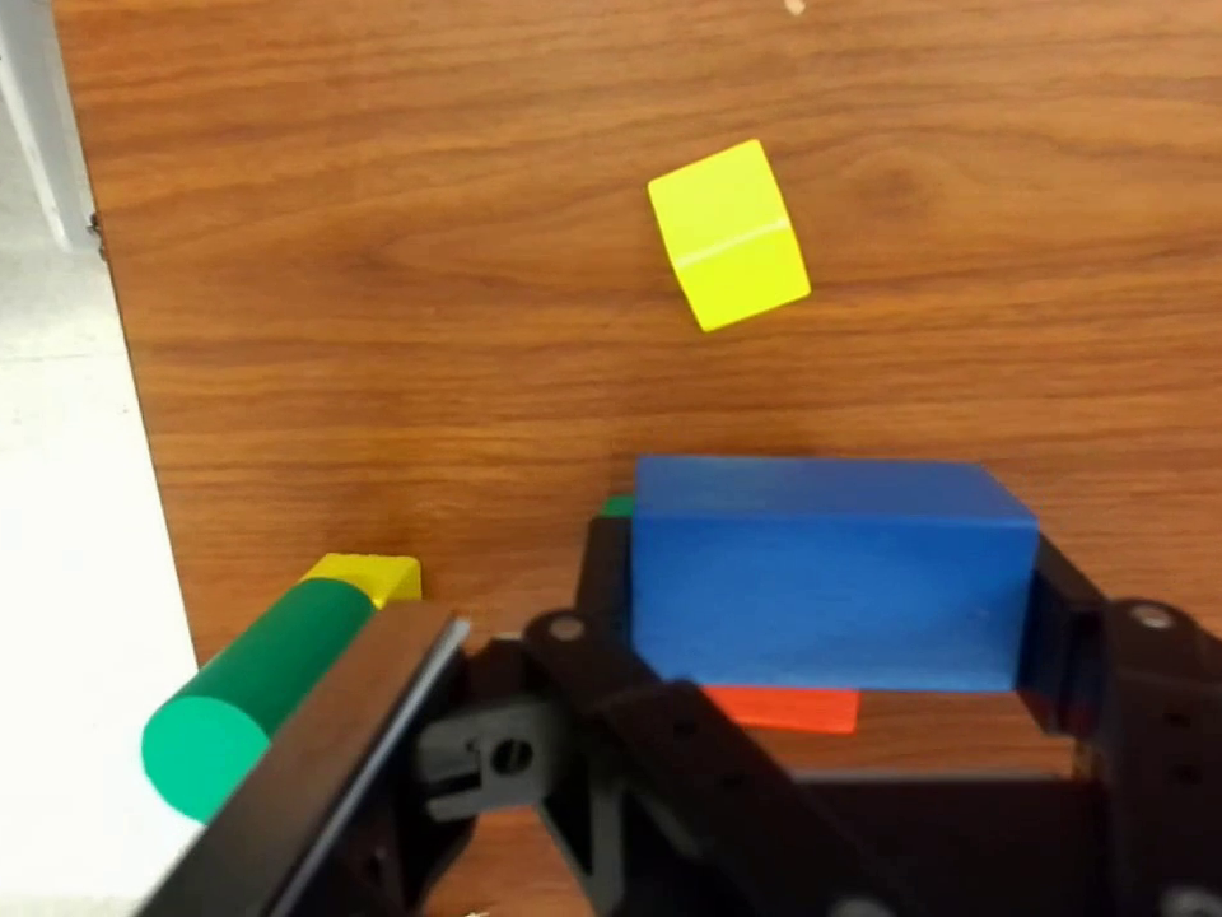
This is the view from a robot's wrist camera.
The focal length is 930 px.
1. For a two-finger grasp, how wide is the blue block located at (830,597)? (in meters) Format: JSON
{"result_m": 0.038}
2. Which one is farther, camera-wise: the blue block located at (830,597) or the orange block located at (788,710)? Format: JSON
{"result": "orange block"}
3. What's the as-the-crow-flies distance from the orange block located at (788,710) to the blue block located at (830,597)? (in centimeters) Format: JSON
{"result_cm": 8.8}
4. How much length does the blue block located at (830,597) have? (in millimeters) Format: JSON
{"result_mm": 62}
